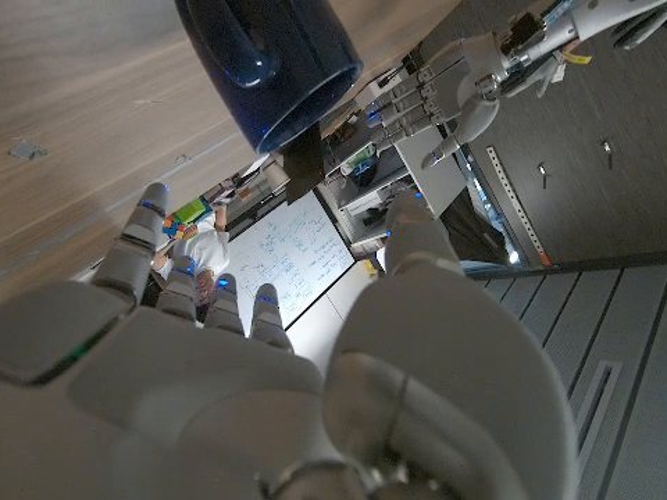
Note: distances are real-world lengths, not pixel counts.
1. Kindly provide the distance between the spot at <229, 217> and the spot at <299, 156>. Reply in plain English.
approx 1057mm
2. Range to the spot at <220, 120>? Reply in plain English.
403mm.
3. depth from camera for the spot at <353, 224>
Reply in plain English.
2719mm, roughly.
